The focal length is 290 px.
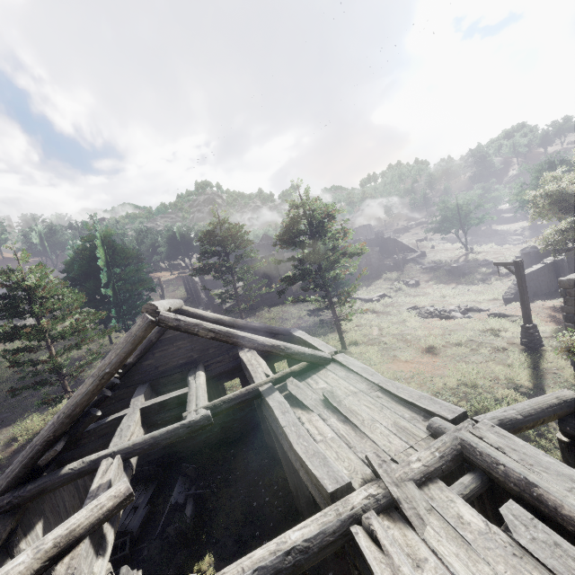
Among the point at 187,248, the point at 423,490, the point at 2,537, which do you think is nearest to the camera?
the point at 423,490

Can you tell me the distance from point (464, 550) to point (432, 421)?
6.49 ft

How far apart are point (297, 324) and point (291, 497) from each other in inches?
688

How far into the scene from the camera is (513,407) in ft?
16.7

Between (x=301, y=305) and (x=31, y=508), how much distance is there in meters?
28.0

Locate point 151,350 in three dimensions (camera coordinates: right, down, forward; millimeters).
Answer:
(-5537, 2577, 11695)

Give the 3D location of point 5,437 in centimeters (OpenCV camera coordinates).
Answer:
(-1583, 846, 1616)

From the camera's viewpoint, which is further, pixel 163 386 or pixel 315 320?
pixel 315 320

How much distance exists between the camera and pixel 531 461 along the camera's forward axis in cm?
391

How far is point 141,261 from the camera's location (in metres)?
39.3

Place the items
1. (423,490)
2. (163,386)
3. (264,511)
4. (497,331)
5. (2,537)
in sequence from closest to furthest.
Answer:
(423,490) < (2,537) < (264,511) < (163,386) < (497,331)

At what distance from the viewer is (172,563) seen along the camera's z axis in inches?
328

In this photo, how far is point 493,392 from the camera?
12.1m

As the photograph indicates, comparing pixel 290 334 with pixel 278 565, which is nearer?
pixel 278 565

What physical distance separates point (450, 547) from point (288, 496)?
811cm

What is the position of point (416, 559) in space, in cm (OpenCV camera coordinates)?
(148, 313, 331)

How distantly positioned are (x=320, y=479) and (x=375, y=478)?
847 mm

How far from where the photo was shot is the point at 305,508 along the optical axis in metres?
9.06

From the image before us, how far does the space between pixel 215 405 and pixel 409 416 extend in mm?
5149

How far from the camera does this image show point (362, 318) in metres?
26.2

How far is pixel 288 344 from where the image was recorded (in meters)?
8.59

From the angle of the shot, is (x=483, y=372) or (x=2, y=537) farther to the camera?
(x=483, y=372)

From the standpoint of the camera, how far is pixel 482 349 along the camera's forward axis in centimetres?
1631
